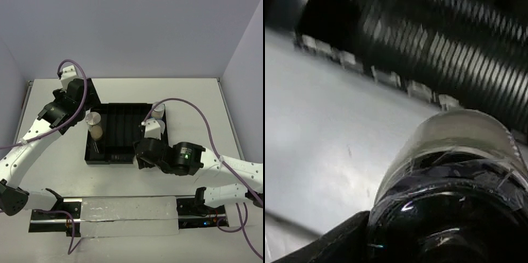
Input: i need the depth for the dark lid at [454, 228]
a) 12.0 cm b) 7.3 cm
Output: a
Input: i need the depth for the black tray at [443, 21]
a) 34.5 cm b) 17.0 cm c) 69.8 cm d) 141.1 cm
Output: a
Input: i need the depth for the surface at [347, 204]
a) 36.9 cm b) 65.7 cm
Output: a
